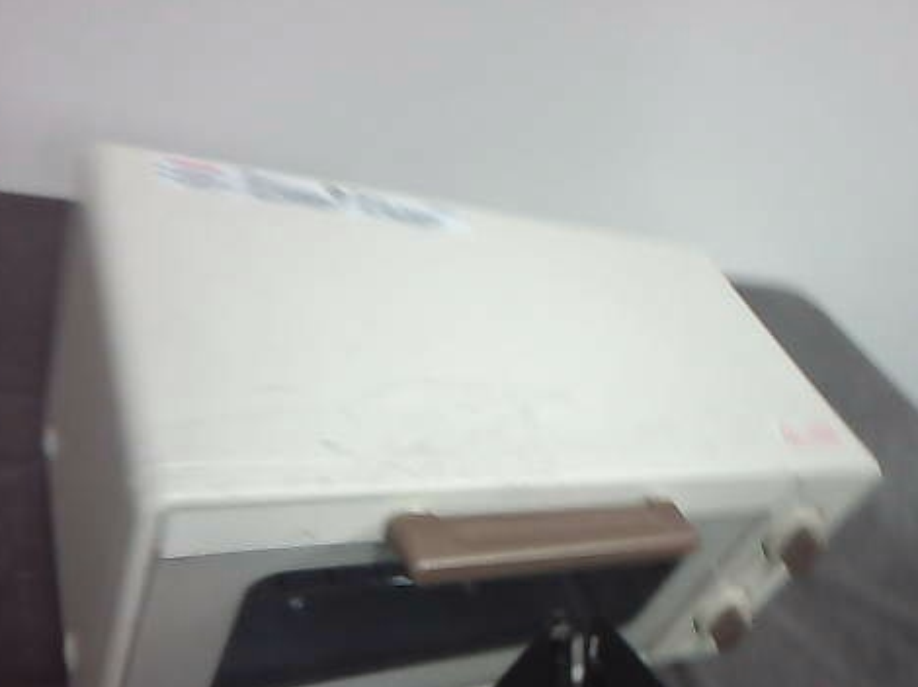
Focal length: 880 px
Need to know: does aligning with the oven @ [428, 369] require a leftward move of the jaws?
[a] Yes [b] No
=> [a]
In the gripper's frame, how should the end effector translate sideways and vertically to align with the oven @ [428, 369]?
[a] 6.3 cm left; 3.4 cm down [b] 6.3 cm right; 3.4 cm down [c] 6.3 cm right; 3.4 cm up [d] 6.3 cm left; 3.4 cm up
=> [a]
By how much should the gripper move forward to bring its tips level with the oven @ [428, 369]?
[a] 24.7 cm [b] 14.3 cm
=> [a]
